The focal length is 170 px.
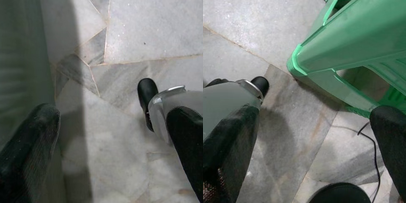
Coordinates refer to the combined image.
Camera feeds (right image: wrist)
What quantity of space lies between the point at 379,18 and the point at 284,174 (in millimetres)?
617

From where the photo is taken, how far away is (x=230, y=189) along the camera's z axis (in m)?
0.066

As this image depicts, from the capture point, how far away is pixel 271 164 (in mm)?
633

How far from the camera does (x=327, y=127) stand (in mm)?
651

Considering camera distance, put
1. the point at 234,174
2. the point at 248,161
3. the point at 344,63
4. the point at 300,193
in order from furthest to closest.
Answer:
the point at 300,193 > the point at 344,63 > the point at 248,161 > the point at 234,174

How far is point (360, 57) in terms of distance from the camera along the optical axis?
220 mm

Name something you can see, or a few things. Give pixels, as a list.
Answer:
- green plastic stool (368, 47)

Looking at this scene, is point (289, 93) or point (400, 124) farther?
point (289, 93)

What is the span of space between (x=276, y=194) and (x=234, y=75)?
1.531 ft

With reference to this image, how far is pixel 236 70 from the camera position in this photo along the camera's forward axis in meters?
0.577

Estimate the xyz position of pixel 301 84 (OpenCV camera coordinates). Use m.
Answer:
(-0.013, -0.061, 0.613)

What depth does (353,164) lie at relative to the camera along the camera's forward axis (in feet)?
2.274

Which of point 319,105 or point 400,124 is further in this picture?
point 319,105

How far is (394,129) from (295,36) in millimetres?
573

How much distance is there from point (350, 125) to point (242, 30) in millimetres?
513

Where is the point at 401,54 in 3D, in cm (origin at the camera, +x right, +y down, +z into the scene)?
(9.7, -4.7, 17.4)

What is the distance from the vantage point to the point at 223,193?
62 millimetres

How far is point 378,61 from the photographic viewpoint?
210 millimetres
